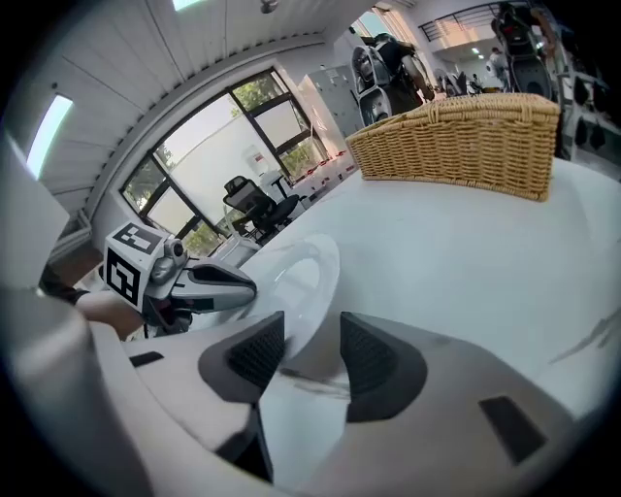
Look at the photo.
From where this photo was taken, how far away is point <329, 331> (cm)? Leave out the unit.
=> 12.2
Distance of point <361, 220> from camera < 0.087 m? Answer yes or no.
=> No.
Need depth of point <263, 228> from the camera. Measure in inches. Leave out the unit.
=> 74.4
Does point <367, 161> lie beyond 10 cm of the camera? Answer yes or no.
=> Yes.
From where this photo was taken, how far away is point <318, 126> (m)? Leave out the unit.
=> 2.289
